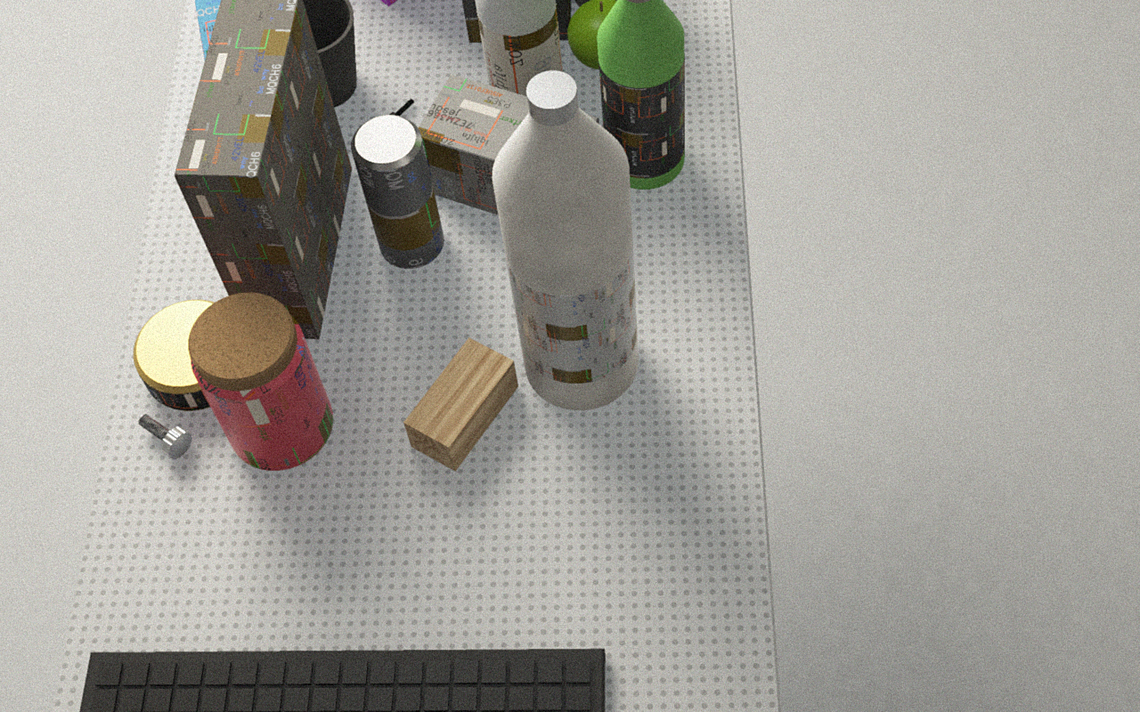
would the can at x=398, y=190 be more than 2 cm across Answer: Yes
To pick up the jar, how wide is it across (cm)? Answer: ~7.6 cm
